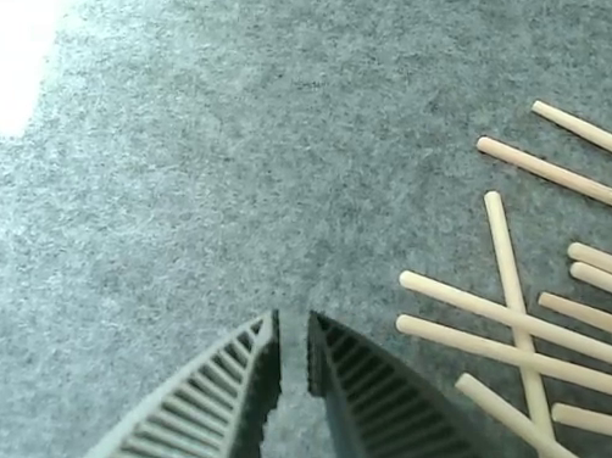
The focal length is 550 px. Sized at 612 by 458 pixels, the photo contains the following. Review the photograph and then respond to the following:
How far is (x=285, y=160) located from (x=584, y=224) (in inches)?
4.43

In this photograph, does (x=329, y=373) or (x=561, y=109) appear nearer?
(x=329, y=373)

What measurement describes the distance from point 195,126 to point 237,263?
6.3cm

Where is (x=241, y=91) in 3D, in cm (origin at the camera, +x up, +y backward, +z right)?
(5.6, -22.9, -2.6)

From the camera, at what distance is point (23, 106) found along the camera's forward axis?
0.753ft

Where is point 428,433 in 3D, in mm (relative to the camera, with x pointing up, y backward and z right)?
(-34, -92, 21)

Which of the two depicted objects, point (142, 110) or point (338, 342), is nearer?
point (338, 342)

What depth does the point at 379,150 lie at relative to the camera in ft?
0.700

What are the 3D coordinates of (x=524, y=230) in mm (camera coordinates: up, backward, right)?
(-1, -196, 79)

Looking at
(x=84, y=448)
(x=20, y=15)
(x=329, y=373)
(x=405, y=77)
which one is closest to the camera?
(x=329, y=373)

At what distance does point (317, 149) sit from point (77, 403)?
0.122 metres

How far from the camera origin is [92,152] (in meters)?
0.219

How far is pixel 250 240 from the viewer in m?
0.199

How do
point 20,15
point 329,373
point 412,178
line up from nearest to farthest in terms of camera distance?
point 329,373 → point 412,178 → point 20,15

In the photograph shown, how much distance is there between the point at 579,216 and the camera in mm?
197

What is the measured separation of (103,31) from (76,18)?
15mm

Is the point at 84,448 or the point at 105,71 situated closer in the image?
the point at 84,448

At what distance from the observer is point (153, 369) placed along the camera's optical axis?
181mm

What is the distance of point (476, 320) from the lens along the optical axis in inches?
7.19

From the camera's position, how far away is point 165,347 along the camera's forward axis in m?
0.184

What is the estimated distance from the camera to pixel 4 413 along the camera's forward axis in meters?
0.177

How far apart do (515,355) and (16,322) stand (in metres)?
0.165

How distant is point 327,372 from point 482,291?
92 mm
